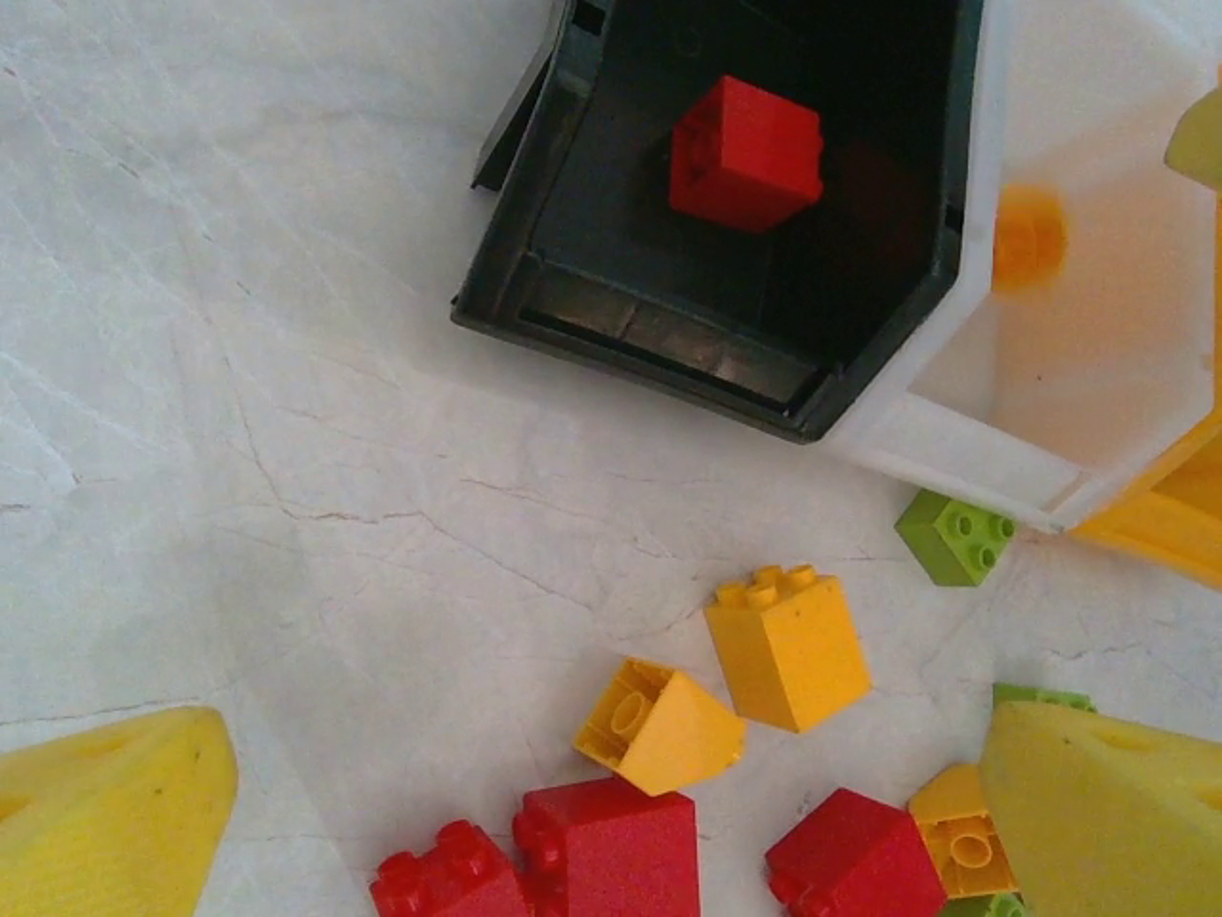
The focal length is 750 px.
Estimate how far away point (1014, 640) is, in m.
0.308
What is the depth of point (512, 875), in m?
0.180
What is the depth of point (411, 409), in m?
0.213
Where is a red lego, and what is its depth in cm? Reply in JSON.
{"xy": [854, 860], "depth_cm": 22.6}
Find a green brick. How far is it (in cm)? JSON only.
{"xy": [957, 539], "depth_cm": 27.3}
